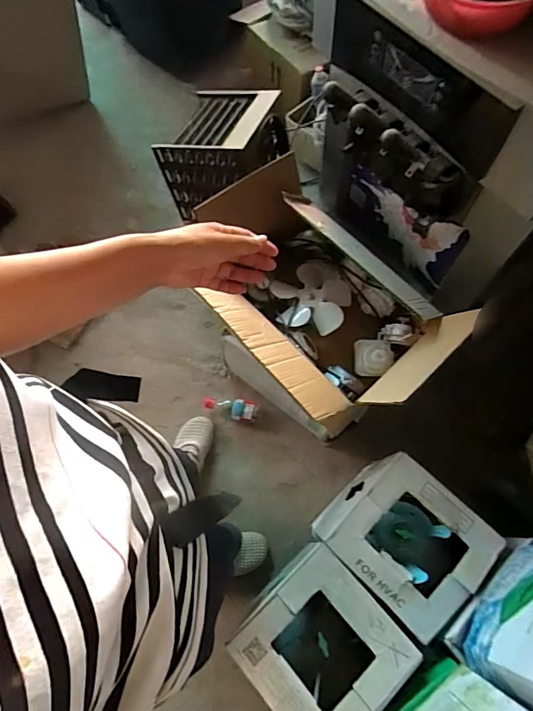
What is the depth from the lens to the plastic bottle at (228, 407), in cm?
136.5
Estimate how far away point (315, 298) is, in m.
1.02
